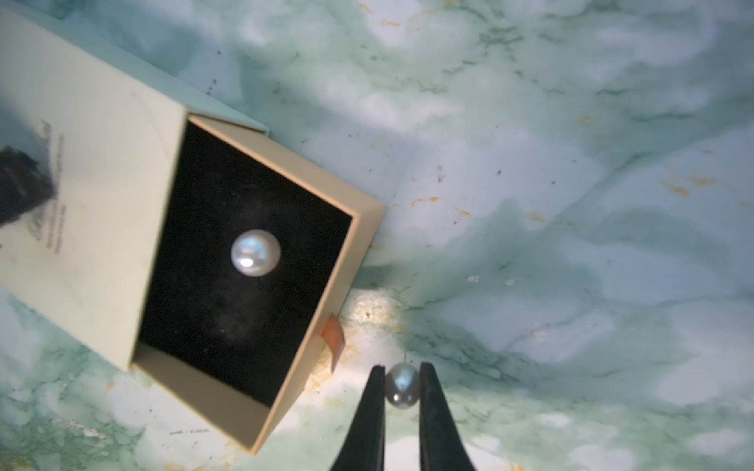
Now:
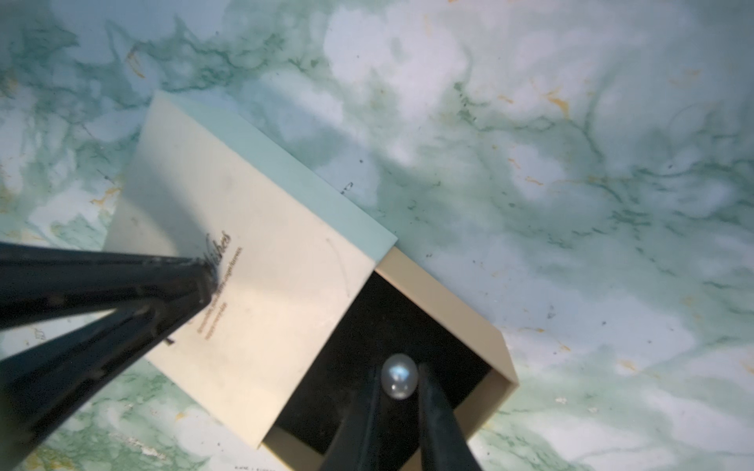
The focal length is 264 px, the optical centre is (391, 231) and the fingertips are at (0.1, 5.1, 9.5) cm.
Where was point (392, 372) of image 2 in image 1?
[242, 245]
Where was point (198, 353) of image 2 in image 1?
[52, 272]
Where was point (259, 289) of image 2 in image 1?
[88, 178]
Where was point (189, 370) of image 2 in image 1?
[49, 294]
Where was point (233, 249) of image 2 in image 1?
[55, 139]
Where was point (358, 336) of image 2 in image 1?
[214, 223]
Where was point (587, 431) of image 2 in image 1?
[509, 310]
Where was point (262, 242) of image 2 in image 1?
[79, 120]
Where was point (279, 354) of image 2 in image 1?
[123, 250]
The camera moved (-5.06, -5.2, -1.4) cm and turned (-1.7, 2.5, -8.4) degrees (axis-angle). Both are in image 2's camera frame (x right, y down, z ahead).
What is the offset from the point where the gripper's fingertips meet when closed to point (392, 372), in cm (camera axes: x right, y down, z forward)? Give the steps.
Match in image 1: (242, 245)
Lens distortion: small
Without the rotation = (242, 245) rotated by (1.7, -2.5, 8.4) degrees = (227, 214)
Disparity in x = 227 - 392 = -165 px
Pixels from centre = 227 - 391 = -164 px
Depth = (focal length × move right - pixels from centre × move ahead) / disparity = (264 × (-5.06) - (-164) × (-1.4)) / (-165) = (-1335.84 - 229.6) / (-165) = -1565.44 / (-165) = 9.5 cm
Right of the camera ≈ 0.0 cm
Down from the camera ≈ 4.8 cm
From the fingertips = (right, down, depth) - fingertips = (0.0, 4.8, 9.5) - (0.1, 5.1, 9.5) = (-0.1, -0.3, 0.0) cm
Would closing now pinch that exact spot? yes
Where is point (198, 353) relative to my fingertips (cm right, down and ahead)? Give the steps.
Match in image 1: (52, 272)
Lens distortion: small
Without the rotation = (52, 272) rotated by (1.7, -2.5, 8.4) degrees = (18, 213)
Disparity in x = 18 - 198 = -180 px
Pixels from centre = 18 - 391 = -373 px
Depth = (focal length × move right - pixels from centre × move ahead) / disparity = (264 × (-5.06) - (-373) × (-1.4)) / (-180) = (-1335.84 - 522.2) / (-180) = -1858.04 / (-180) = 10.3 cm
Right of the camera ≈ -7.6 cm
Down from the camera ≈ 4.5 cm
From the fingertips = (right, down, depth) - fingertips = (-7.6, 4.5, 10.3) - (0.1, 5.1, 9.5) = (-7.7, -0.6, 0.8) cm
Would closing now pinch that exact spot? no
